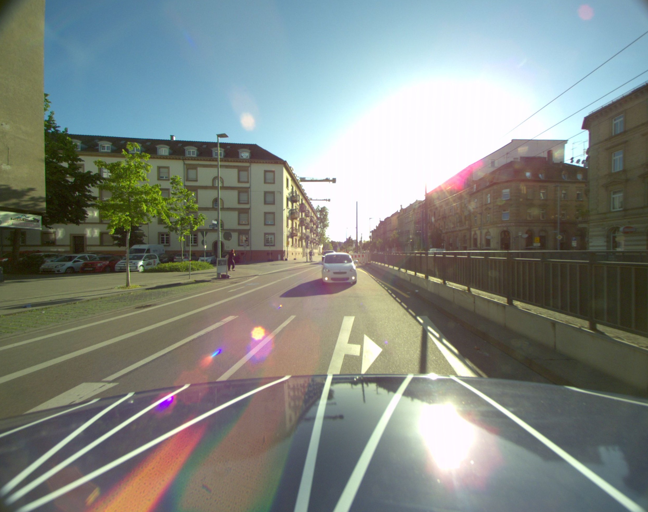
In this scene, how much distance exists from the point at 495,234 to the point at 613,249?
17246 mm

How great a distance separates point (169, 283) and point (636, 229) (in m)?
38.2

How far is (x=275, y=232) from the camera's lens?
36.5 metres

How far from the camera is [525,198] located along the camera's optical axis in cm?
3850

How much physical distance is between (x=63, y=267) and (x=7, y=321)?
15.3m

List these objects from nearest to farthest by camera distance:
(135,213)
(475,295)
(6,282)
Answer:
(475,295), (135,213), (6,282)

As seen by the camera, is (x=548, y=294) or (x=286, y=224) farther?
(x=286, y=224)

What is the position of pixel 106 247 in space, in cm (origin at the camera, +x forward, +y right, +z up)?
(3447, -3067, 124)

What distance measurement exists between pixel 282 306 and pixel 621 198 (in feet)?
113

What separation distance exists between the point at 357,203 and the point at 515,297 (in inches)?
1466

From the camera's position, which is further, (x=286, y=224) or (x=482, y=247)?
(x=482, y=247)

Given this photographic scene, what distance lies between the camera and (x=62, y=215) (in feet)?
62.6

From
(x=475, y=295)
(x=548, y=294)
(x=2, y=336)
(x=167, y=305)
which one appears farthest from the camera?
(x=167, y=305)

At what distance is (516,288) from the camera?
3.96 meters

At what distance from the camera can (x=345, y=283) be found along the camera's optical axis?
12439mm

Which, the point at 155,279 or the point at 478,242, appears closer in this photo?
the point at 155,279

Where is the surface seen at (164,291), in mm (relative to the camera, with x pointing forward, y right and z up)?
(11144, -7321, -1629)

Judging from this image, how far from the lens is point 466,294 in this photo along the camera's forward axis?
224 inches

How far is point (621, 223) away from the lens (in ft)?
72.9

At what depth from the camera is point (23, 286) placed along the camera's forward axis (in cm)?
1166

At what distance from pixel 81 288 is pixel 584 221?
4281cm

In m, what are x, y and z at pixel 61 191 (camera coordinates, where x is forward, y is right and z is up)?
(18.45, -19.74, 4.88)

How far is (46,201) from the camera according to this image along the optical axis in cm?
1374
